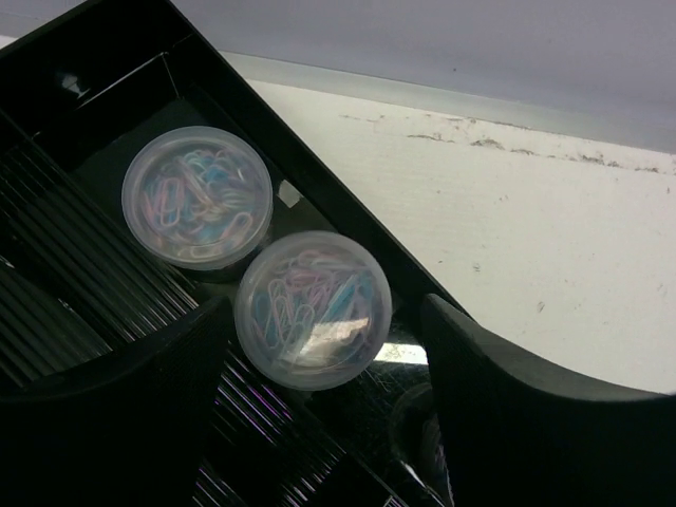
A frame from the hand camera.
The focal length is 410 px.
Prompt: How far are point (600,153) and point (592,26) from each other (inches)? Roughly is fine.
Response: 3 inches.

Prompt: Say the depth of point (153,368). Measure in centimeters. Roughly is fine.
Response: 9 centimeters.

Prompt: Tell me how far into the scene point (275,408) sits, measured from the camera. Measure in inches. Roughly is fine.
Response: 8 inches.

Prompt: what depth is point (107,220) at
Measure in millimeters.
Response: 202 millimeters.

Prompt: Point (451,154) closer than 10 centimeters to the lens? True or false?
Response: False.

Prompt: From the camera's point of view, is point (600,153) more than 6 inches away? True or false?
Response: True.

